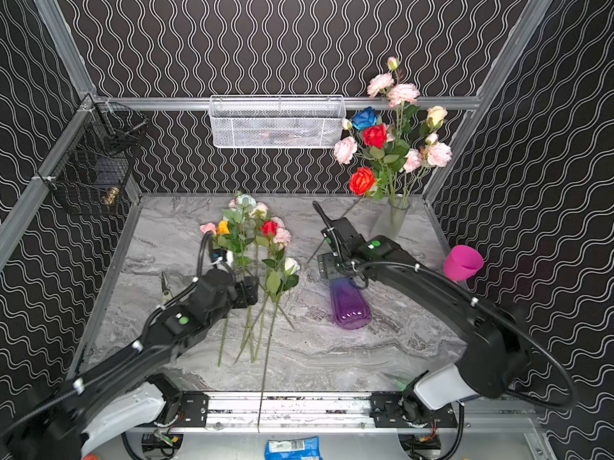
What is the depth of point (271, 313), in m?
0.920
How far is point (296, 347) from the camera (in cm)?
85.7
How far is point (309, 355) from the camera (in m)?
0.846
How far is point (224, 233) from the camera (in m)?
1.063
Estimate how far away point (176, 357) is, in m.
0.552
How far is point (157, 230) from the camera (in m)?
1.124
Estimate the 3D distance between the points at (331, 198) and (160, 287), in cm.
71.3
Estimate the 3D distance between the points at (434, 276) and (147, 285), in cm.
82.0
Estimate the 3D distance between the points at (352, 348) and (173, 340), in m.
0.533
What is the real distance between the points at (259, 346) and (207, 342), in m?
0.149
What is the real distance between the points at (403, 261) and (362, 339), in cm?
40.9
